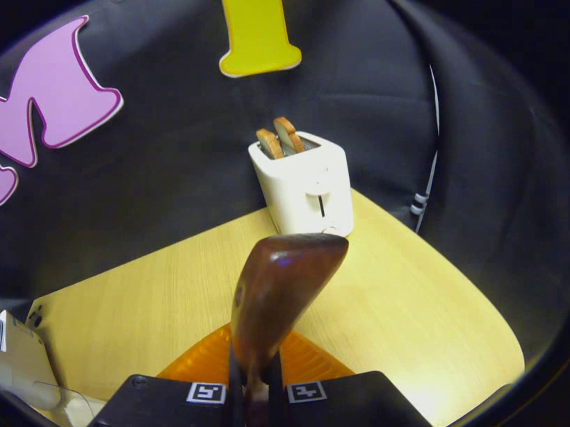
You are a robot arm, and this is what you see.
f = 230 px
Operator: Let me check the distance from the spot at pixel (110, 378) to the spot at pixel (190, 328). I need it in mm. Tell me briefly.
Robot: It comes to 192 millimeters.
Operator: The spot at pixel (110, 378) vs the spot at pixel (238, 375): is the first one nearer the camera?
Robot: No
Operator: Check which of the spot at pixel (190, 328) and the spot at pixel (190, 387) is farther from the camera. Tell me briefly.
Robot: The spot at pixel (190, 328) is further away.
